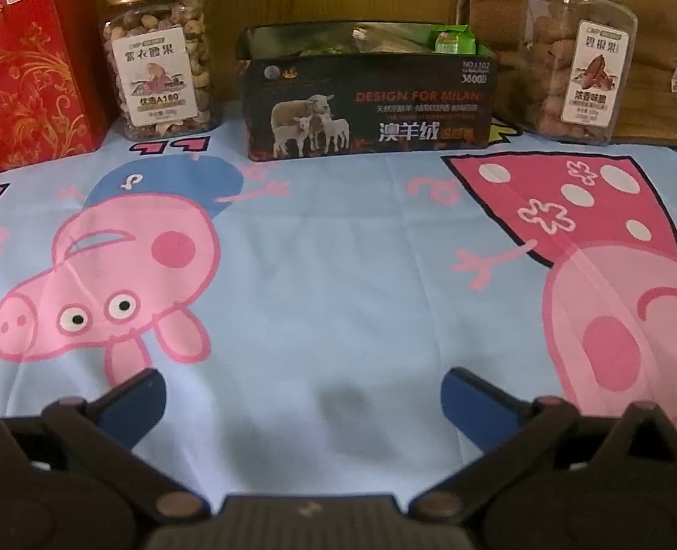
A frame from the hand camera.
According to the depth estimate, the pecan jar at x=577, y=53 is 29.4 centimetres from the camera.
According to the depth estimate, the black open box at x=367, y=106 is 30.7 centimetres from the camera.
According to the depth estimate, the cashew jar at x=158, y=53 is 30.4 centimetres from the camera.
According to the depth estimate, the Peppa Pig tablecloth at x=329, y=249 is 26.2 centimetres from the camera.
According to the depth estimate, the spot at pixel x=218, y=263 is 25.3 centimetres from the camera.
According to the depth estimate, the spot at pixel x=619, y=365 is 20.3 centimetres from the camera.
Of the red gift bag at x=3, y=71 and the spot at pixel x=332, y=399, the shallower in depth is the spot at pixel x=332, y=399.
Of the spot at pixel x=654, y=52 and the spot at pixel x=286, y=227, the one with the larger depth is the spot at pixel x=654, y=52.
